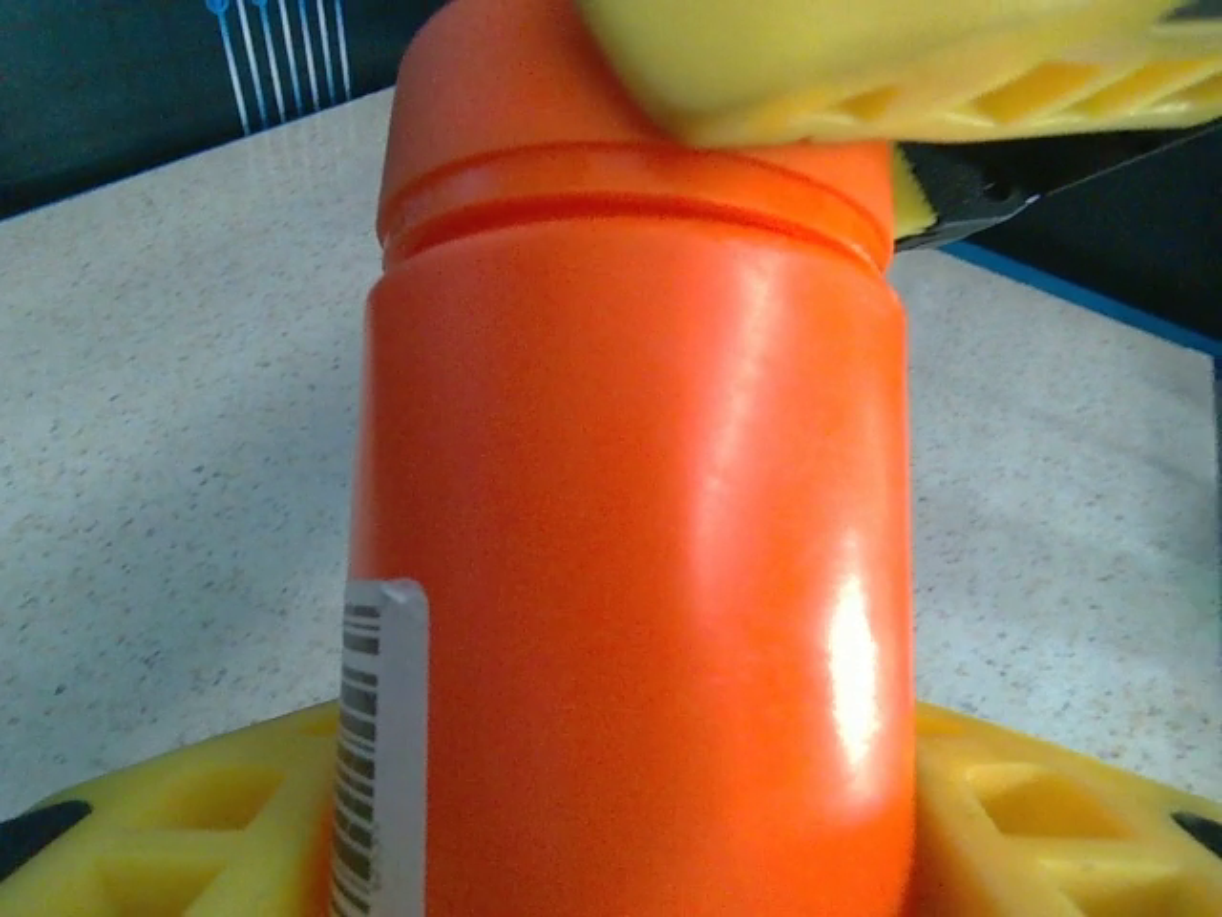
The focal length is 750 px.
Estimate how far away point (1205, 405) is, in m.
0.495
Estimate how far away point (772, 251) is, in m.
0.059
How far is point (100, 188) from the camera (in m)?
0.522
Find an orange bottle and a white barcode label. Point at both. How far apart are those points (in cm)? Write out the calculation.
Orange bottle: at (634, 459), depth ~ 5.5 cm
White barcode label: at (384, 688), depth ~ 5.9 cm
Offset across the image ~ 2.7 cm
Depth offset = 5.9 - 5.5 = 0.4 cm
Total distance = sqrt(offset across the image**2 + depth offset**2) = sqrt(2.7**2 + 0.4**2) = 2.7 cm
